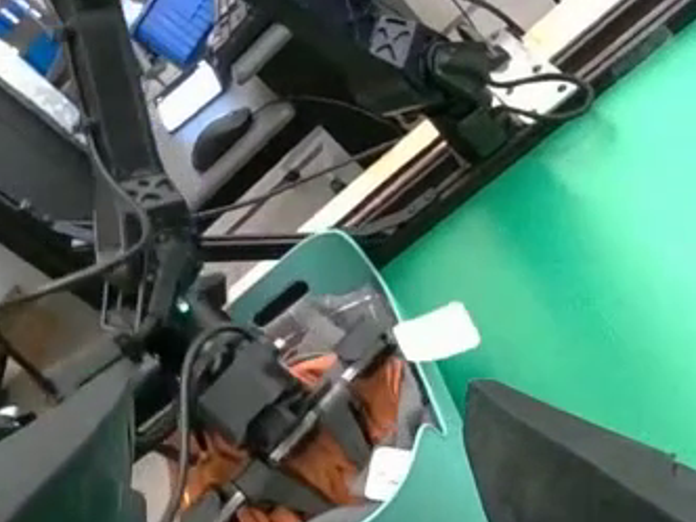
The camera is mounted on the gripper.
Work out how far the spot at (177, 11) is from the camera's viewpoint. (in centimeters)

225.7 cm

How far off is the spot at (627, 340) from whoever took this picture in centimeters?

46.5 cm

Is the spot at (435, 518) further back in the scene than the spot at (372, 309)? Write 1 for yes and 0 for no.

0

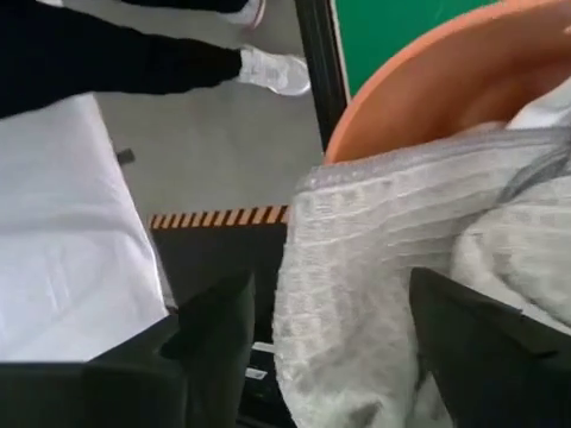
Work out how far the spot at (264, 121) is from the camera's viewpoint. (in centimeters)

126.7 cm

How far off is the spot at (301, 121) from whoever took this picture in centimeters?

119.7 cm

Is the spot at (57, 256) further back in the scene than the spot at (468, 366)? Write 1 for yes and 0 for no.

1

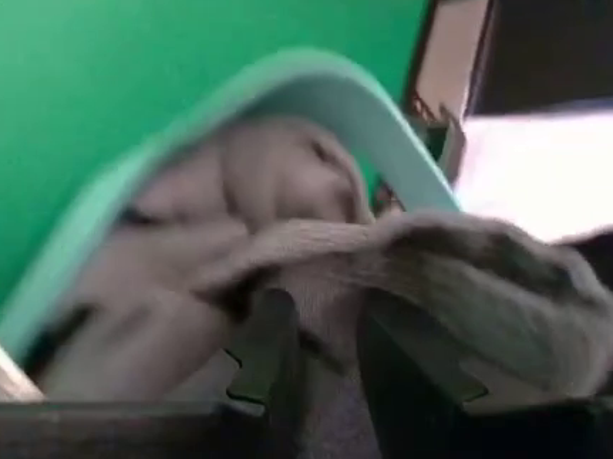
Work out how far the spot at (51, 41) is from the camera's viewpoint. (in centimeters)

18.1 cm

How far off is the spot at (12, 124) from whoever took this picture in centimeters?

17.2 cm

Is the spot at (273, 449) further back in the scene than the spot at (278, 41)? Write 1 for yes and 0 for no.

0

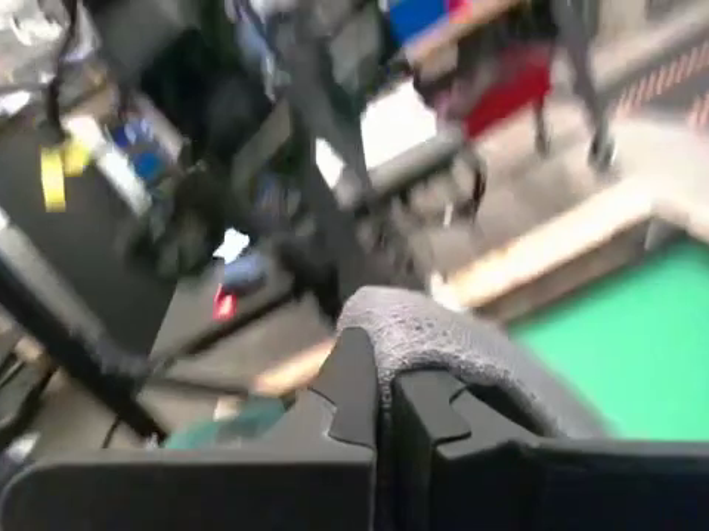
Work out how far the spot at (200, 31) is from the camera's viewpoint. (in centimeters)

21.7 cm

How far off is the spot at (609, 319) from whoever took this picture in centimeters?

60.2 cm

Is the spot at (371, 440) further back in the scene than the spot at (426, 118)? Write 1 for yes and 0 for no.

0

